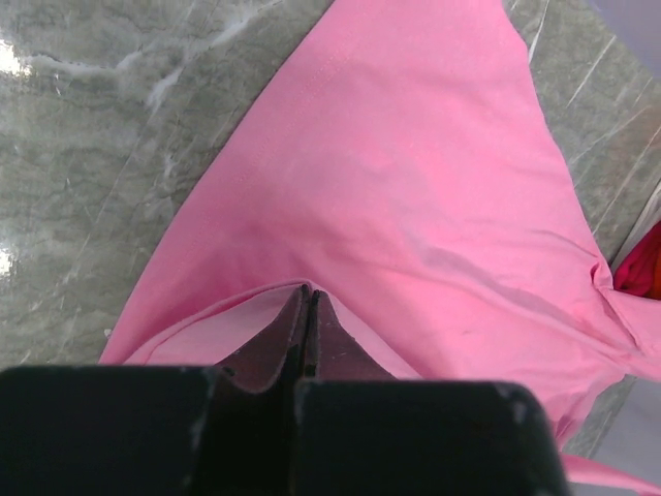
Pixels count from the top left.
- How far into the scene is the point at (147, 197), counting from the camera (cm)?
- 18.5 cm.
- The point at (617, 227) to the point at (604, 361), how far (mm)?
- 190 mm.
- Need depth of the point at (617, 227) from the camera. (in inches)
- 16.7 in.
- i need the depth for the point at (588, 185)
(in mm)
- 367 mm.
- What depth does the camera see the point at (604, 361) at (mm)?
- 509 mm.
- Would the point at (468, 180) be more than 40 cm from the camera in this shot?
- No.
